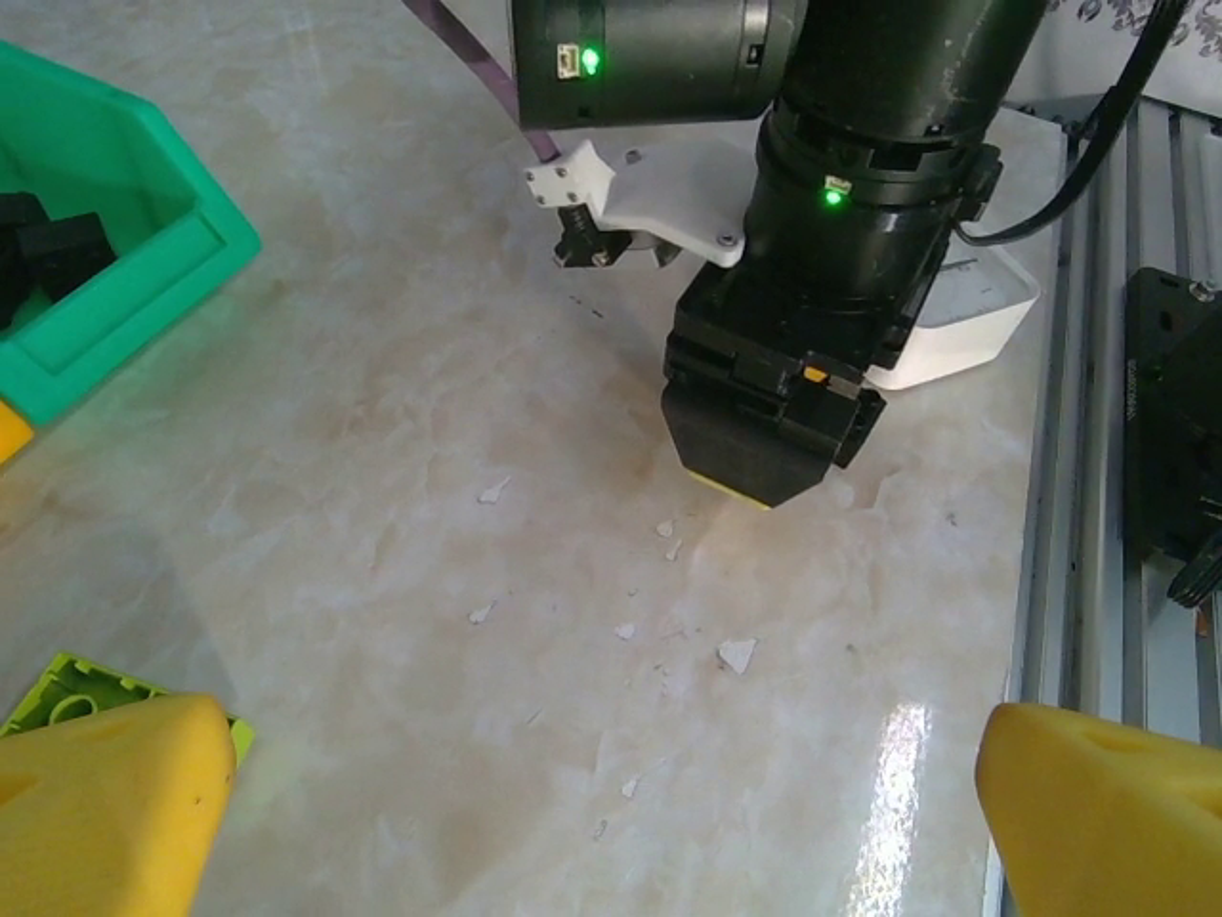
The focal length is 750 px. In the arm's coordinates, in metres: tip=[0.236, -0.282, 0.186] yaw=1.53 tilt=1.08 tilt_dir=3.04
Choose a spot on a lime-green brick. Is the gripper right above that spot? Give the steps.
Lime-green brick: at (77, 692)
Going straight down, the gripper lands at: (538, 894)
Offset right in the picture ≈ -0.150 m
Offset up in the picture ≈ 0.050 m
Picture right, in the arm's axes = (cos(yaw), sin(yaw)) = (cos(1.53), sin(1.53)) = (0.041, 0.999)
Picture up, in the arm's axes = (-sin(yaw), cos(yaw)) = (-0.999, 0.041)
Move = offset right · picture right + offset up · picture up = -0.150 · (0.041, 0.999) + 0.050 · (-0.999, 0.041) = (-0.056, -0.148) m
Goal = tip + move = (0.236, -0.282) + (-0.056, -0.148) = (0.180, -0.430) m
Length of the move = √((-0.056)² + (-0.148)²) = 0.158 m
Lined up (within 0.02 m)? 0.158 ≥ 0.02, so no
